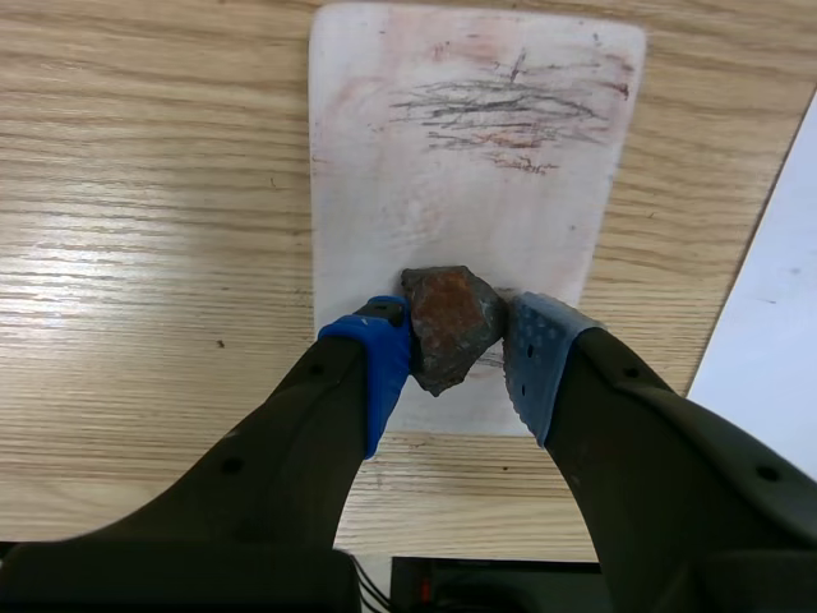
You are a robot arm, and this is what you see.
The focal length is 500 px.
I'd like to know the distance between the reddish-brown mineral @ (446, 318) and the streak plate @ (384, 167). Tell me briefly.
Close to 4.2 cm.
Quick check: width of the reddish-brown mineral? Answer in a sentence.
I'd put it at 2.4 cm.
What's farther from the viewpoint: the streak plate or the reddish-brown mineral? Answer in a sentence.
The farther one is the reddish-brown mineral.
